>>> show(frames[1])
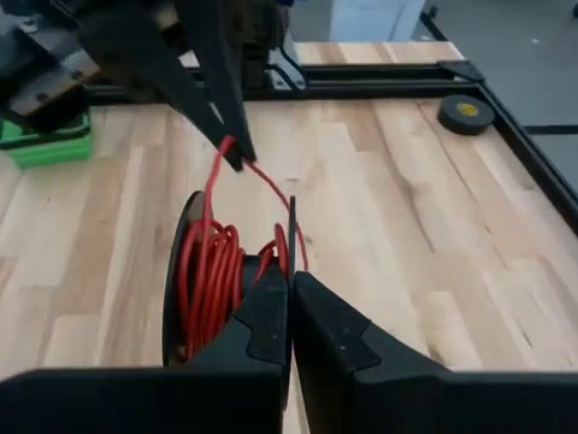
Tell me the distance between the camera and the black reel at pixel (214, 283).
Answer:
10.5 centimeters
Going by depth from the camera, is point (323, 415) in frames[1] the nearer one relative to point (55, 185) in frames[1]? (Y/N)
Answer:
Y
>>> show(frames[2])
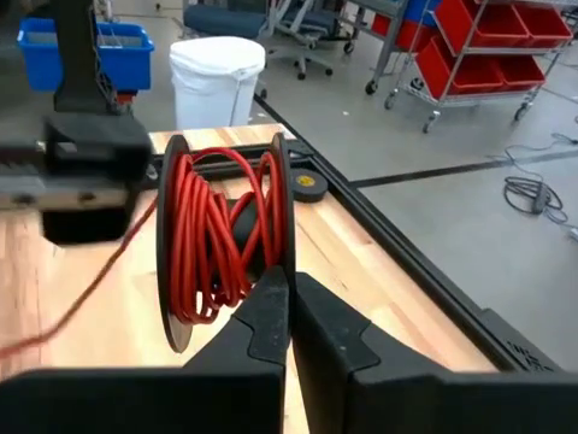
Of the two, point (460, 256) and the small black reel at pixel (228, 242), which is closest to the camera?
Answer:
the small black reel at pixel (228, 242)
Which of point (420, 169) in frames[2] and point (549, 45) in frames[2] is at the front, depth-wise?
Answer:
point (420, 169) in frames[2]
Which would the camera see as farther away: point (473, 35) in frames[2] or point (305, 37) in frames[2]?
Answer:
point (305, 37) in frames[2]
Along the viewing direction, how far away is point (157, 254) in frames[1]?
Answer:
41.0 centimeters
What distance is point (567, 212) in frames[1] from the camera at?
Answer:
50.1 centimeters
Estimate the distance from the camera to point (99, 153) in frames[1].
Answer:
50.1 centimeters
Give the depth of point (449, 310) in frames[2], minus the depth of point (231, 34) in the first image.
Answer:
33.4 centimeters
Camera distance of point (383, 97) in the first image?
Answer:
63.7 centimeters
